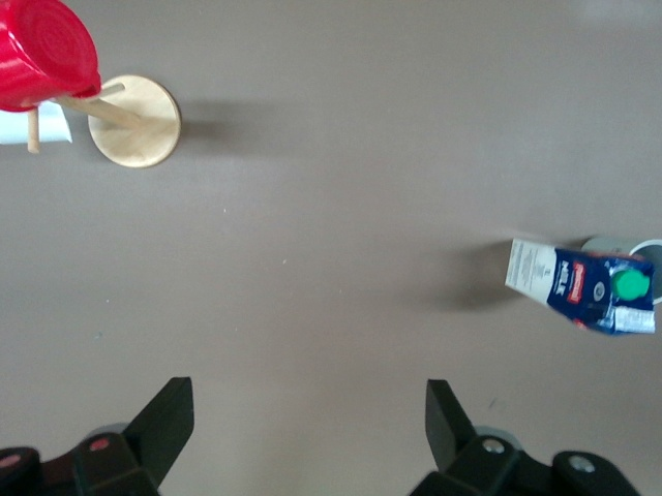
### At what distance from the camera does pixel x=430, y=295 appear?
60.9 cm

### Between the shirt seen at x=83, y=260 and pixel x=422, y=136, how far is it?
This photo doesn't show any shirt.

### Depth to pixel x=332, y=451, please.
64.4 cm

